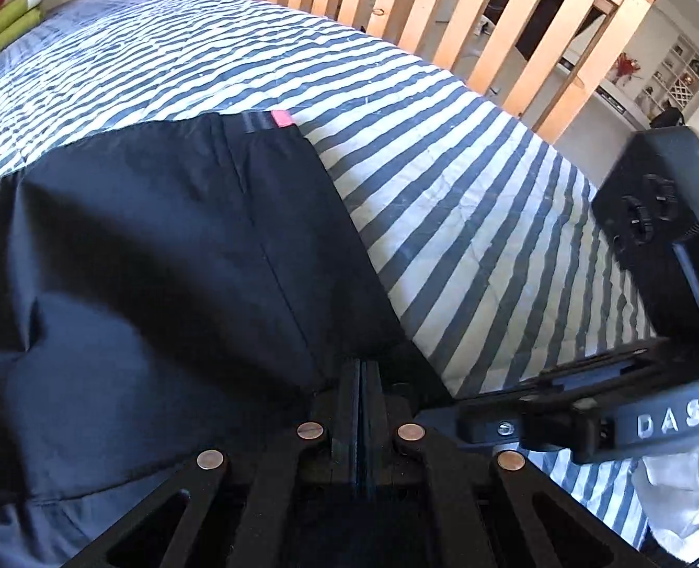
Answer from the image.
Q: How far apart are the surface at (244, 20) and the surface at (414, 317) in real space, point to point, in cm? Round it. Answer in a sentence.
A: I'd say 42 cm.
Q: How far apart are the surface at (138, 224) and the surface at (187, 448) in real space, point to point, in cm? Round it. Answer in a sentence.
A: I'd say 10 cm.
Q: How far apart are the surface at (610, 296) and the surface at (506, 103) in real space, point to point, in cm? Round it. Answer in a sentence.
A: I'd say 29 cm.
Q: What's the depth to the surface at (244, 20), in cm? Round it. Answer in a sentence.
A: Its depth is about 30 cm.
Q: Tell me the distance from the camera to the surface at (414, 317). Answer in cm. Round it. Tell me briefly.
A: Maybe 15 cm.
Q: how about the surface at (506, 103), is it farther than 20 cm from the camera
Reply YES or NO.
A: YES
